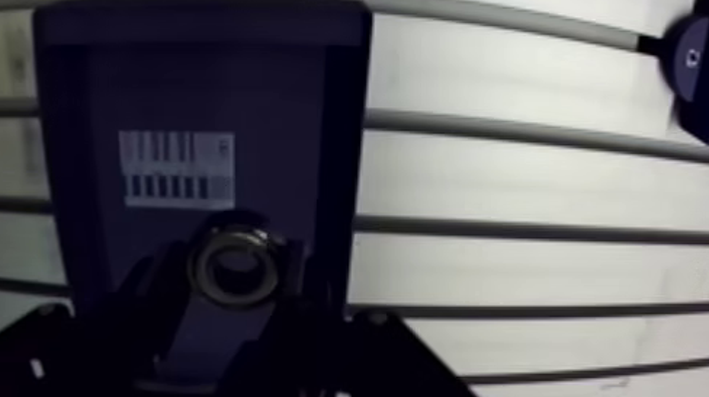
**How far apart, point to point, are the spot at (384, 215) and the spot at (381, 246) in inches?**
approximately 0.6 inches

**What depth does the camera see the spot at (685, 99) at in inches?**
approximately 9.2 inches

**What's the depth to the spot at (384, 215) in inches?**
approximately 10.3 inches

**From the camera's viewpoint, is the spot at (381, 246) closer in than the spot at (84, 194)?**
no

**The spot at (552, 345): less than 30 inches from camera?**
yes

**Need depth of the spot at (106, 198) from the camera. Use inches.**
approximately 9.1 inches

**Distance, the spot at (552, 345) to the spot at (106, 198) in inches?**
approximately 9.9 inches

